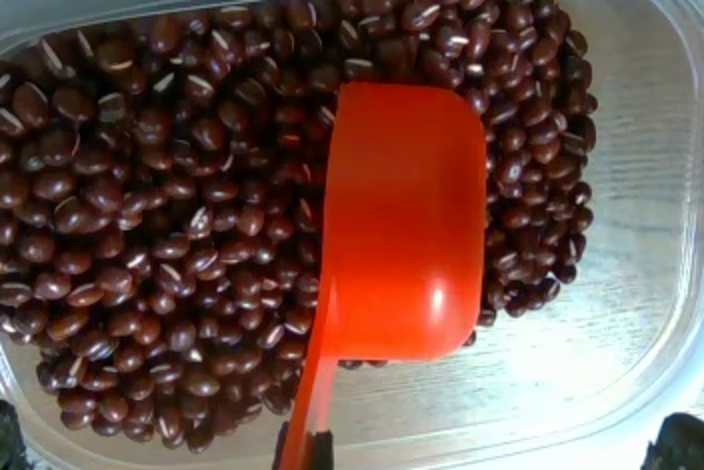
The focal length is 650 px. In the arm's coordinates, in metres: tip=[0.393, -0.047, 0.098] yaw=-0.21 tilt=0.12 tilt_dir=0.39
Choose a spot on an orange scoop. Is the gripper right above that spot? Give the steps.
Orange scoop: at (401, 281)
Where the gripper would land: (328, 330)
Gap right in the picture ~ 0.013 m
Gap up in the picture ~ 0.011 m
Picture right, in the arm's axes = (cos(yaw), sin(yaw)) = (cos(-0.21), sin(-0.21)) = (0.978, -0.208)
Picture up, in the arm's axes = (-sin(yaw), cos(yaw)) = (0.208, 0.978)
Move = gap right * picture right + gap up * picture up = 0.013 * (0.978, -0.208) + 0.011 * (0.208, 0.978) = (0.015, 0.008) m
New position = tip + move = (0.393, -0.047) + (0.015, 0.008) = (0.408, -0.039) m
Length of the move = sqrt(0.015**2 + 0.008**2) = 0.017 m
Lined up (within 0.02 m)? 0.017 < 0.02, so yes
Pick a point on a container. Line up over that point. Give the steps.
Container: at (553, 397)
Where the gripper would land: (328, 330)
Gap right in the picture ~ 0.086 m
Gap up in the picture ~ -0.080 m
Picture right, in the arm's axes = (cos(yaw), sin(yaw)) = (cos(-0.21), sin(-0.21)) = (0.978, -0.208)
Picture up, in the arm's axes = (-sin(yaw), cos(yaw)) = (0.208, 0.978)
Move = gap right * picture right + gap up * picture up = 0.086 * (0.978, -0.208) + (-0.080) * (0.208, 0.978) = (0.067, -0.096) m
New position = tip + move = (0.393, -0.047) + (0.067, -0.096) = (0.460, -0.143) m
Length of the move = sqrt(0.067**2 + (-0.096)**2) = 0.117 m
Lined up to begin with (within 0.02 m)? 0.117 >= 0.02, so no
